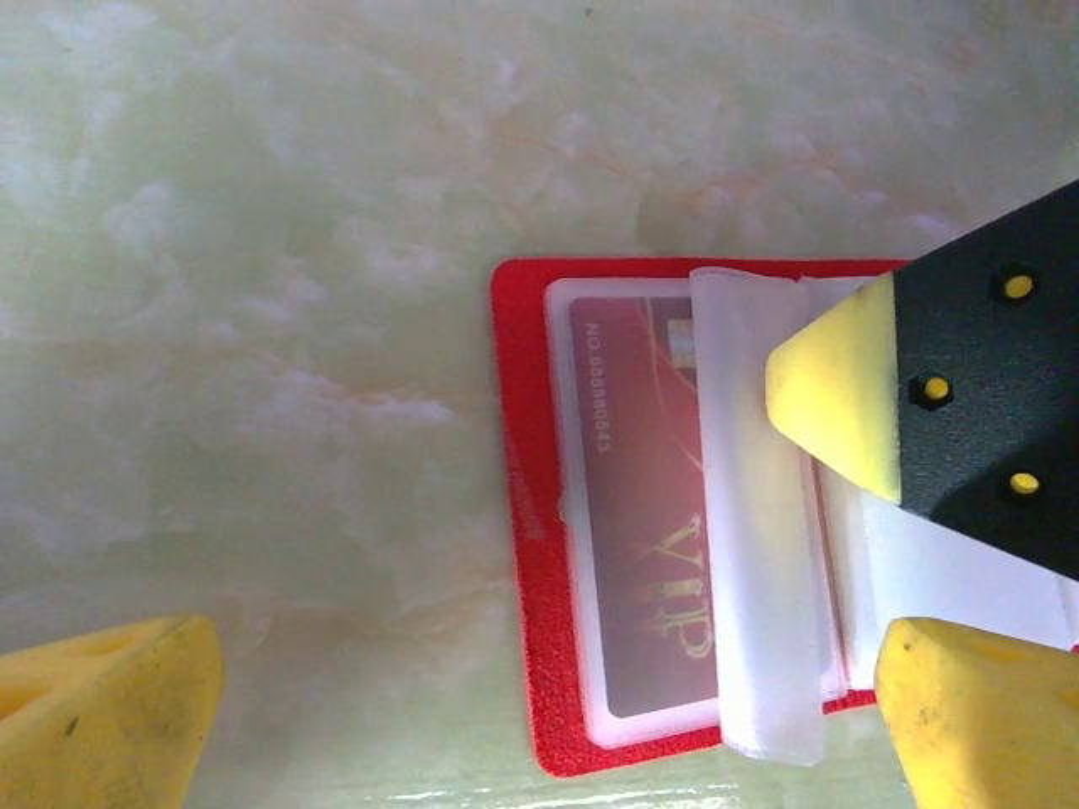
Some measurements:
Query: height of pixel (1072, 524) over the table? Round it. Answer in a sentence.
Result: Its height is 7 cm.
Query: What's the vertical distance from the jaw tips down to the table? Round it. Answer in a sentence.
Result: I'd estimate 4 cm.
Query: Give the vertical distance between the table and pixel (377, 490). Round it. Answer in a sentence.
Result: Its height is 0 cm.
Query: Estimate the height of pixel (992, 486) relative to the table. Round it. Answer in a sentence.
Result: It's 7 cm up.
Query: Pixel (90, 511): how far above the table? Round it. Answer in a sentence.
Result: Its height is 0 cm.
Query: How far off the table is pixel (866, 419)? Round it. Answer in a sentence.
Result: It's 5 cm up.
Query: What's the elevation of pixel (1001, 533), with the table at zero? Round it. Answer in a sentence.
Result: Its height is 6 cm.
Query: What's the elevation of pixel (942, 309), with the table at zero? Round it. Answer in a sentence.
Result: It's 6 cm up.
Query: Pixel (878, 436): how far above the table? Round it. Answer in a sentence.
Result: Its height is 5 cm.
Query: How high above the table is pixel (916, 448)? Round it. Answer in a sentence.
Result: It's 6 cm up.
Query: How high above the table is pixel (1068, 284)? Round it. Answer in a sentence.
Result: It's 8 cm up.
